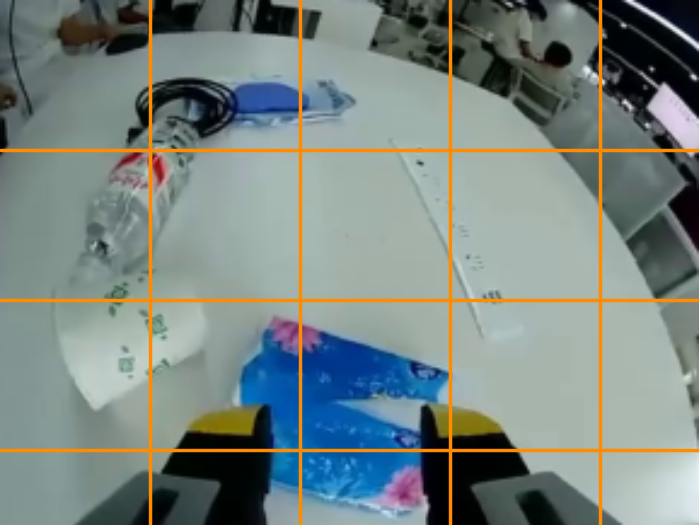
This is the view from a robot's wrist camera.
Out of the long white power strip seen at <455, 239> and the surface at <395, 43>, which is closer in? The long white power strip seen at <455, 239>
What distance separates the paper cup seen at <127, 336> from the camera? Approximately 126 millimetres
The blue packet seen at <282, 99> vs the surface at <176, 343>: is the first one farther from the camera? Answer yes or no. Yes
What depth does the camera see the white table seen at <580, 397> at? Approximately 260 millimetres
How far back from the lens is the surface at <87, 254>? Approximately 157 millimetres
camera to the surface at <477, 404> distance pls Approximately 225 millimetres
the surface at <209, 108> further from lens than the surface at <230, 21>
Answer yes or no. No
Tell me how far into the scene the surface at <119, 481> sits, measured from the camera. Approximately 120 millimetres
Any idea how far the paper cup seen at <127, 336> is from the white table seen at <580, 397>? Approximately 407 millimetres
